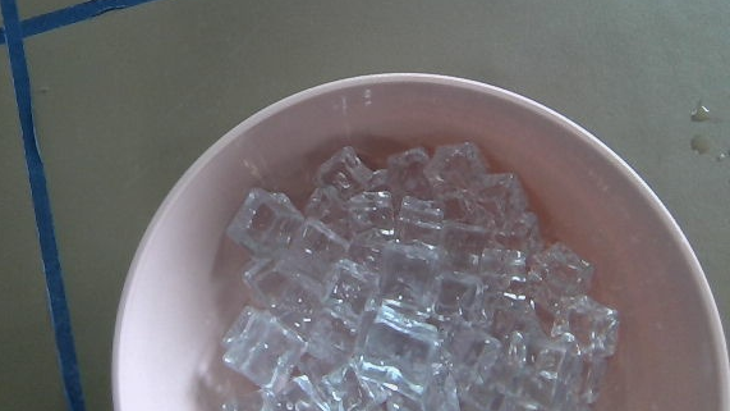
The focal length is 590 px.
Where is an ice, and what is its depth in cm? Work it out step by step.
Pixel: (265, 223)
Opposite edges: (249, 250), (284, 195)
Span in the image = sqrt((284 - 249)^2 + (250 - 195)^2) = 65 px
Real span ≈ 2.9 cm
Distance from the camera = focal length * real span / span in the image = 590 * 2.9 / 65 = 26.3 cm
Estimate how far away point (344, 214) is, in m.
0.262
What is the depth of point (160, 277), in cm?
22.5
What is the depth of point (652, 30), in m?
0.290
